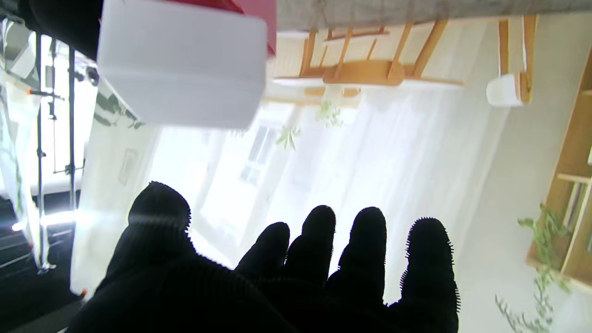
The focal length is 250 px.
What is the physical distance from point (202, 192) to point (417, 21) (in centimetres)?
65.1

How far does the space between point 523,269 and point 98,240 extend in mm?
1260

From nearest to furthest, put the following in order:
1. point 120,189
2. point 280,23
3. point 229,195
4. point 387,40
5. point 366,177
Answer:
point 366,177
point 387,40
point 280,23
point 229,195
point 120,189

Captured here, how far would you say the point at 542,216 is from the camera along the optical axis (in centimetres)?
30.8

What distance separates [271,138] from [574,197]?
20.17 inches

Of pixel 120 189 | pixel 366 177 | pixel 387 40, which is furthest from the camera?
pixel 120 189

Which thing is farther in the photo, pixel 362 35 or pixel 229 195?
pixel 229 195

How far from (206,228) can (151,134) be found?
1.543 feet

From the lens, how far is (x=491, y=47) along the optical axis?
38.1 centimetres

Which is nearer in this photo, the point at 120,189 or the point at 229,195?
the point at 229,195

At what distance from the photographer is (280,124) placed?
23.96 inches

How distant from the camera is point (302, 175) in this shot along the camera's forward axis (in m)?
0.53

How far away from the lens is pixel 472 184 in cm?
35.6

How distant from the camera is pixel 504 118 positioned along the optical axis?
13.85 inches

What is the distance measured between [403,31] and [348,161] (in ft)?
0.86

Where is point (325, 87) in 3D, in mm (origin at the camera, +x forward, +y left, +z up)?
(547, -78, 178)

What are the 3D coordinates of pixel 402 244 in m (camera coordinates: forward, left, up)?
(0.392, -0.176, -0.116)

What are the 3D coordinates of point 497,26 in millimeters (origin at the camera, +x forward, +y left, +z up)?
(383, -321, 221)

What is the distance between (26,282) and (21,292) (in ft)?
0.37

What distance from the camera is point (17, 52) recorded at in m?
1.04

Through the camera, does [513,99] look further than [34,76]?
No

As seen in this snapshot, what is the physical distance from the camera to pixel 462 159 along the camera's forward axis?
37.0 cm

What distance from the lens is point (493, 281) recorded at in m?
0.32
